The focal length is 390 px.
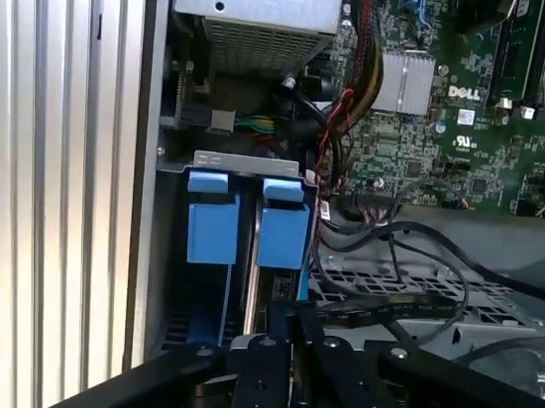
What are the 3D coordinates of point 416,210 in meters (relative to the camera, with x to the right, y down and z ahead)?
(0.120, 0.005, 0.331)

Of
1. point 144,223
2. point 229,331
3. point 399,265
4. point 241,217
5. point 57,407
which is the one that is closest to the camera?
point 57,407

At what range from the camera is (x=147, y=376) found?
0.304 feet

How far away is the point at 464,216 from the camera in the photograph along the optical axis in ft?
1.112

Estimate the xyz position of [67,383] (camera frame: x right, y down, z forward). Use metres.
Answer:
(-0.175, 0.154, 0.329)

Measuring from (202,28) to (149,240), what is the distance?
90mm

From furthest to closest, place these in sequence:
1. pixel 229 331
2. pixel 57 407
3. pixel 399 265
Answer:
pixel 399 265
pixel 229 331
pixel 57 407

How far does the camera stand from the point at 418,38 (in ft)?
0.963

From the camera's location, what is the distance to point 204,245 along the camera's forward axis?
16.6 cm

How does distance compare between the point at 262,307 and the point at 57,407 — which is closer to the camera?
the point at 57,407

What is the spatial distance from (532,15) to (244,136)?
226 millimetres

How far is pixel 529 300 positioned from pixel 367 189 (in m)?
0.137

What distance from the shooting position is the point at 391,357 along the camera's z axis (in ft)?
0.338

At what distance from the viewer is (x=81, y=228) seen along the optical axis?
1.021 feet

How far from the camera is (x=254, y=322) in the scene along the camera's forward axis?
0.595 feet

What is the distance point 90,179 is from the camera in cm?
30.6

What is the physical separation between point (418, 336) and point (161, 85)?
21.5 cm

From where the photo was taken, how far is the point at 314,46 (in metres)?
0.168

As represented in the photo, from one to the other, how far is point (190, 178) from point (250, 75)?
5.46 inches

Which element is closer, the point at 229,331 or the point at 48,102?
the point at 229,331

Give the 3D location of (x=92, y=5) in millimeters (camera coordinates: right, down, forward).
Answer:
(-135, -149, 286)

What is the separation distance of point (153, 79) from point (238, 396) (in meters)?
0.110
